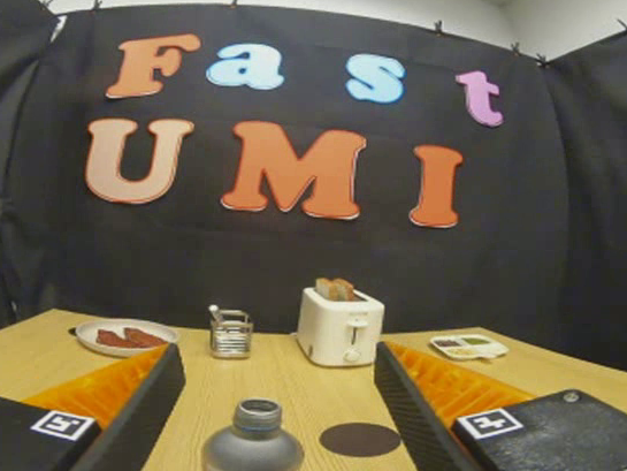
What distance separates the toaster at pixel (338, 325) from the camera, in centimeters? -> 67.6 cm.
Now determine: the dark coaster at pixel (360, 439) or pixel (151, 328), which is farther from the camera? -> Pixel (151, 328).
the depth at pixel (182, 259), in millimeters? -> 965 mm.
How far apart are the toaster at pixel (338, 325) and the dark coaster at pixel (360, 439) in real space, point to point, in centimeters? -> 28.0 cm.
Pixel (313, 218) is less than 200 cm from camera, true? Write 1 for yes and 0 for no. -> 1
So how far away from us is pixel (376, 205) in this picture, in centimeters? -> 102.8 cm.
